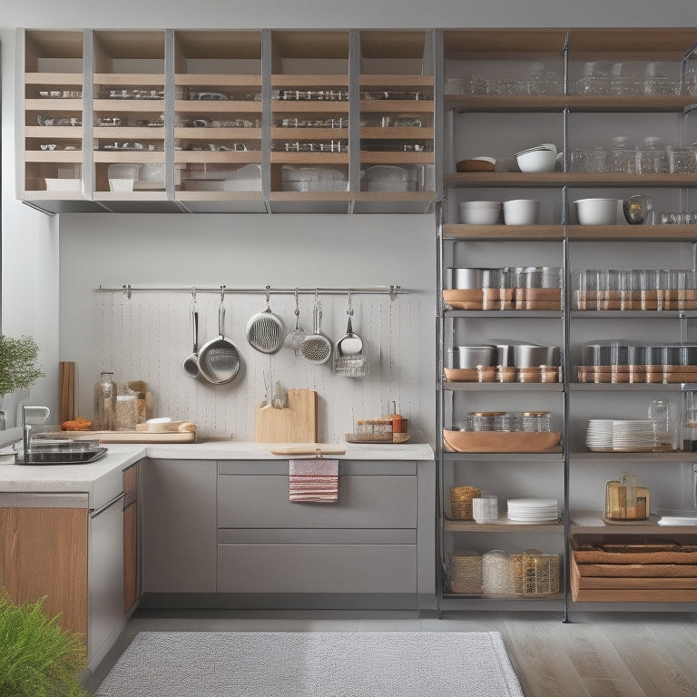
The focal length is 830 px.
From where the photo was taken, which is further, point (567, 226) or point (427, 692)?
point (567, 226)

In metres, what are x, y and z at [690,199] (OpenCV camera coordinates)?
(1.74, -0.76, 4.21)

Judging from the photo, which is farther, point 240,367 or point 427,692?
point 240,367

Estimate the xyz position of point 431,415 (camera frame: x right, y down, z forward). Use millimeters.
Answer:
(435, 350, 4332)

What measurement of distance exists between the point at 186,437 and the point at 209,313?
0.71 metres

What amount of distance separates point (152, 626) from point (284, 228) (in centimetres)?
207

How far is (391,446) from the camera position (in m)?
4.04

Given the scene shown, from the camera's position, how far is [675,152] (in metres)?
3.98

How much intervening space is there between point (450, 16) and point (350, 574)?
2.66 meters

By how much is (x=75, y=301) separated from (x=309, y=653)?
7.21 feet

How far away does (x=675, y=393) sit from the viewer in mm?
4238

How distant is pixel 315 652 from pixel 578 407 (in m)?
1.83

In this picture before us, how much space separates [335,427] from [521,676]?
1613 mm

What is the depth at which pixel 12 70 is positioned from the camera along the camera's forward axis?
3.95m

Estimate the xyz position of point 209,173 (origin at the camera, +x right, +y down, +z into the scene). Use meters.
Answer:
(-0.66, -0.83, 3.94)

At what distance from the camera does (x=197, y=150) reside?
3.91 m

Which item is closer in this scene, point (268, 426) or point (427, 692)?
point (427, 692)

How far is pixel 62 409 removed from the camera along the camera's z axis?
4277 mm

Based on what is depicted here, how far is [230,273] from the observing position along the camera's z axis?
437cm

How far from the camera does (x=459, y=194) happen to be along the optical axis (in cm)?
425

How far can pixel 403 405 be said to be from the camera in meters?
4.34
